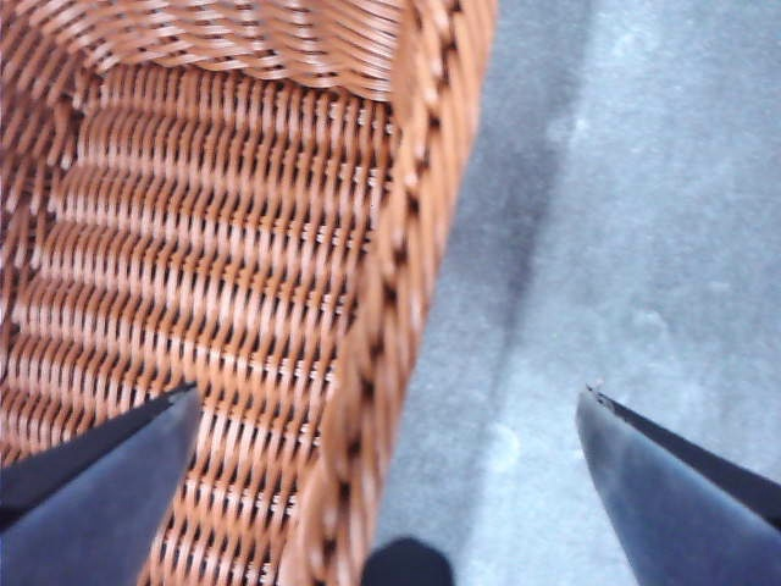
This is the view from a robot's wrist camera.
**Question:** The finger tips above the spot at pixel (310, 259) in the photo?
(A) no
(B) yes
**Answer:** A

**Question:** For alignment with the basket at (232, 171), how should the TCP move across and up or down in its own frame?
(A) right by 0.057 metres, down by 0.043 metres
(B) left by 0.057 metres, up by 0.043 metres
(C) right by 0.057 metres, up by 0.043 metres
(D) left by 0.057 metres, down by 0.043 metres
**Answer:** B

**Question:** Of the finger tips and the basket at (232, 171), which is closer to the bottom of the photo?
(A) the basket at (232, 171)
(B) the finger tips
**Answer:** B

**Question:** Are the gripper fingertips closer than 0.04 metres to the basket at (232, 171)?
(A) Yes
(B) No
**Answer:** B

